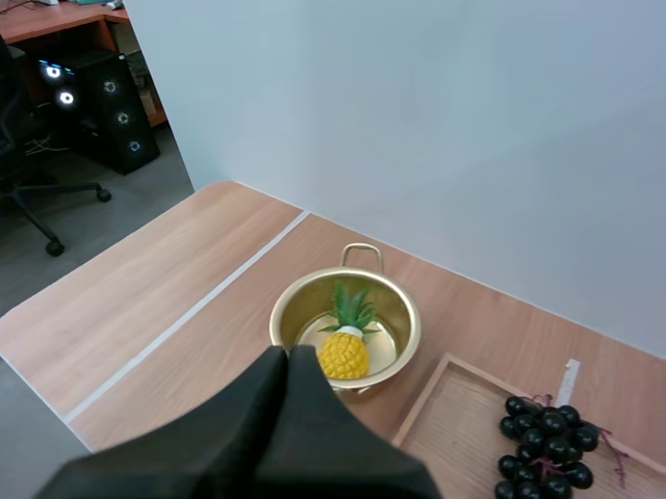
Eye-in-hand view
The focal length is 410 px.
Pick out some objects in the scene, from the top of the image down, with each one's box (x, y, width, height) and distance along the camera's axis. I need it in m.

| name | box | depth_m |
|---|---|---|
| black computer tower | [40, 50, 119, 124] | 1.838 |
| wooden desk | [0, 182, 666, 281] | 0.534 |
| gold metal pot | [270, 243, 150, 150] | 0.502 |
| yellow toy pineapple | [317, 282, 60, 97] | 0.430 |
| wooden tray | [393, 354, 273, 145] | 0.419 |
| black grape bunch | [494, 395, 114, 104] | 0.343 |

